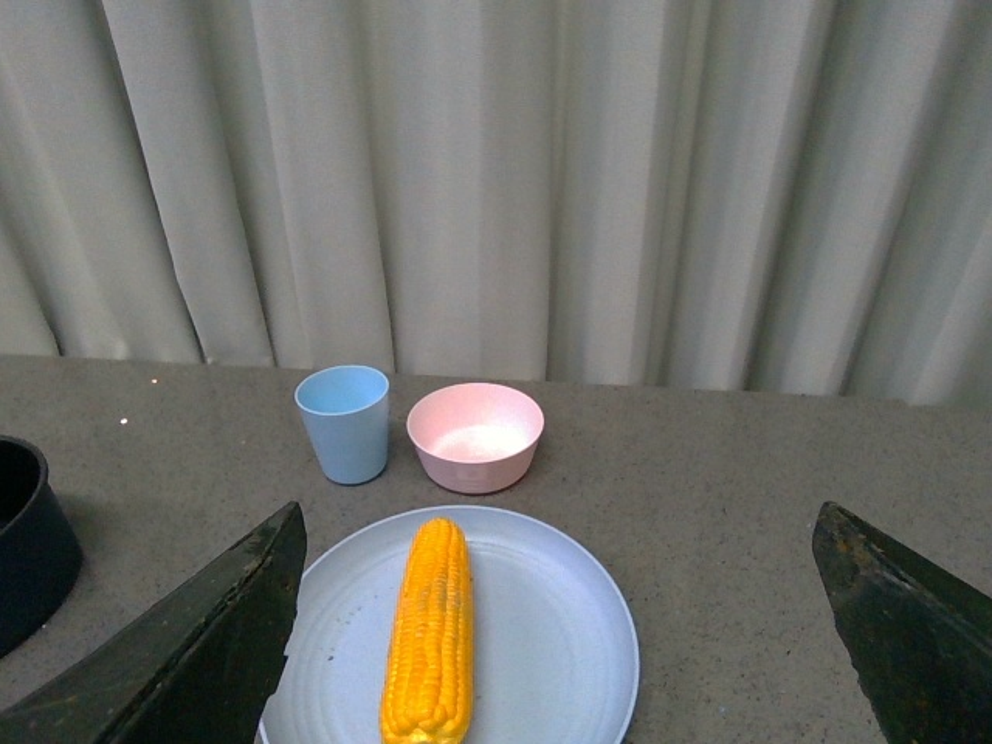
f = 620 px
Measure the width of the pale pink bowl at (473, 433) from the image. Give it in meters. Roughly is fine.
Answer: Somewhere near 0.11 meters.
